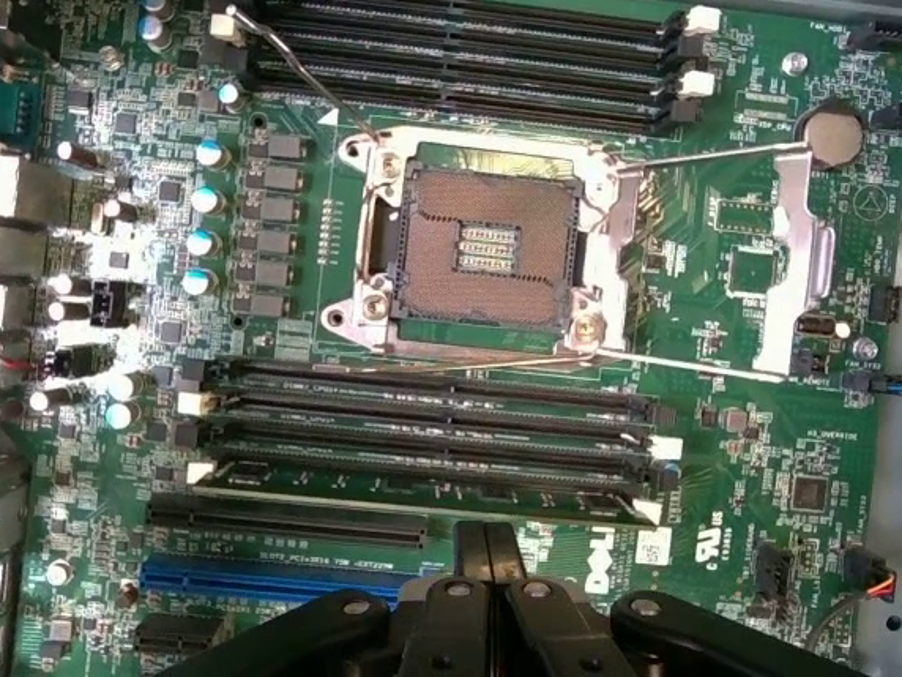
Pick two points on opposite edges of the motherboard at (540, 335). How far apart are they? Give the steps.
Actual size ≈ 28.9 cm
Opposite edges: (39, 300), (882, 359)
Apparent size = √((882 - 39)² + (359 - 300)²) = 845 px
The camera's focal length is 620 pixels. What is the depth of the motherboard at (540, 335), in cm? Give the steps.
Distance from the camera = focal length × actual size / apparent size = 620 × 28.9 / 845 = 21.2 cm
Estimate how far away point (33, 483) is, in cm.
20.6
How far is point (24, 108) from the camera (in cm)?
19.9
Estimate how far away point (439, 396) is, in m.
0.21
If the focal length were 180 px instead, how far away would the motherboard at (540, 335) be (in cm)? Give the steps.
Distance from the camera = focal length × actual size / apparent size = 180 × 28.9 / 845 = 6.2 cm
